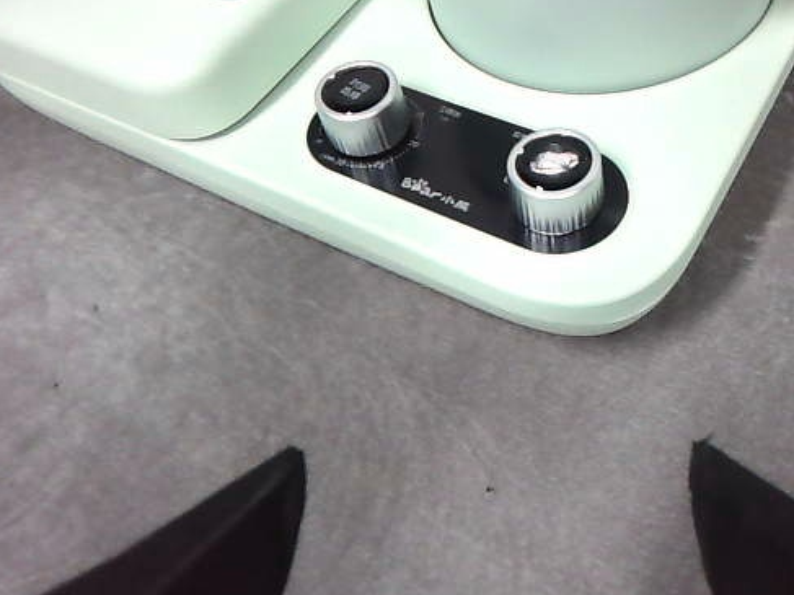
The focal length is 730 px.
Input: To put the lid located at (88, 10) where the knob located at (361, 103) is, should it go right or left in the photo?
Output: Right
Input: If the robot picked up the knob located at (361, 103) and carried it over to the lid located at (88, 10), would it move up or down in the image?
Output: Up
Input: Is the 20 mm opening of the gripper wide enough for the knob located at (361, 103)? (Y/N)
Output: N
